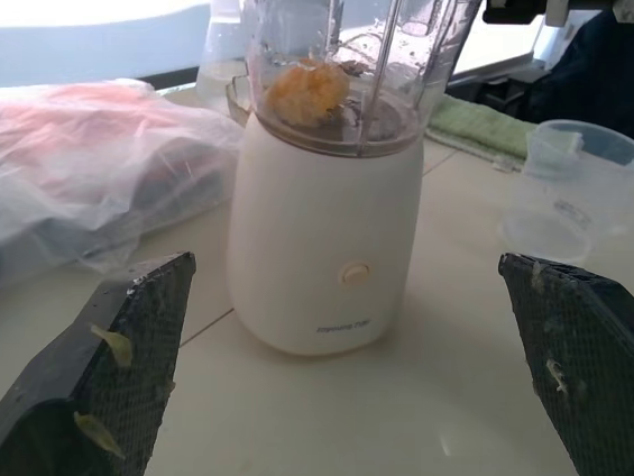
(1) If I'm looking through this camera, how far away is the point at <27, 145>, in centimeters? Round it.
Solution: The camera is 36 centimeters from the point at <27, 145>.
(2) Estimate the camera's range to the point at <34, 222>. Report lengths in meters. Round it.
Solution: Approximately 0.30 meters.
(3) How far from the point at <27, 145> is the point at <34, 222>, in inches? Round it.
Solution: Roughly 4 inches in a straight line.
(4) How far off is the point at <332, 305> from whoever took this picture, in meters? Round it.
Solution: The depth is 0.28 meters.
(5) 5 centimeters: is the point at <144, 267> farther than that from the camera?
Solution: yes
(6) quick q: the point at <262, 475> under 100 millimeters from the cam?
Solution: no
